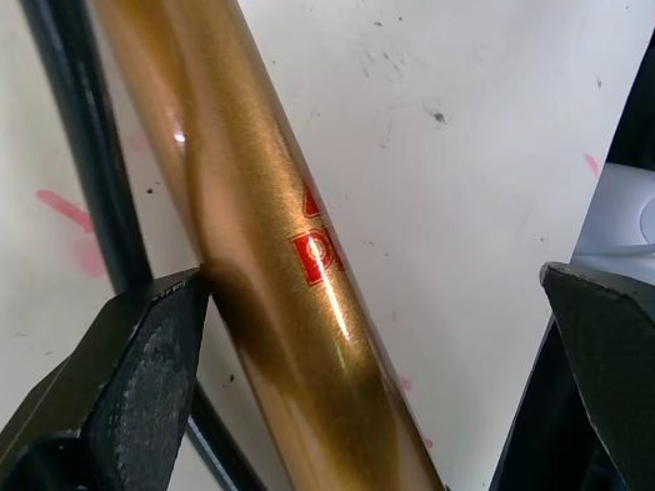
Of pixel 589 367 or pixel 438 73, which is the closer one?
pixel 589 367

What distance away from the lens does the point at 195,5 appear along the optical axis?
0.086 meters

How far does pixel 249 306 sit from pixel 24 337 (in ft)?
0.151

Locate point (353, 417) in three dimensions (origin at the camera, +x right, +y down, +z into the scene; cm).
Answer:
(0.5, 3.1, 8.8)

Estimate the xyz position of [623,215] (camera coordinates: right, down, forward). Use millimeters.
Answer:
(197, -20, 321)

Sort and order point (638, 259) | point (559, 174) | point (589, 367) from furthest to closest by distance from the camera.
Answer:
point (638, 259) > point (559, 174) > point (589, 367)

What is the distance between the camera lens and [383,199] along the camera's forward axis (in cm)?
13.0

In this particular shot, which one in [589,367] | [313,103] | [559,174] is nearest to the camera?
[589,367]

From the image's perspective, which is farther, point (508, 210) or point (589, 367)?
point (508, 210)

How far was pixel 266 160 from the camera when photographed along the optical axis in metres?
0.088

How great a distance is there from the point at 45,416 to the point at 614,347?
0.081 metres

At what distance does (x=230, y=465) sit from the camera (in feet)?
0.333

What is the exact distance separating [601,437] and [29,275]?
0.110 metres

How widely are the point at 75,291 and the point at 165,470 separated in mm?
44

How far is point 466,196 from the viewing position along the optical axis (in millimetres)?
141

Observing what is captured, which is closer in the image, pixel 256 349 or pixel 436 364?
pixel 256 349

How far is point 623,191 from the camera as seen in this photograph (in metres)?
0.326

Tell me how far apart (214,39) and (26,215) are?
0.169ft

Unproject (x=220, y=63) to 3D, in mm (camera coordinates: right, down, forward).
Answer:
(-19, -33, 87)

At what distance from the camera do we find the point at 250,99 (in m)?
0.089

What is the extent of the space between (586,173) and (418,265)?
0.253 feet

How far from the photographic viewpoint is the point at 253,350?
9.0 cm

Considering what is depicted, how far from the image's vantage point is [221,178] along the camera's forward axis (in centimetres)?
8.6
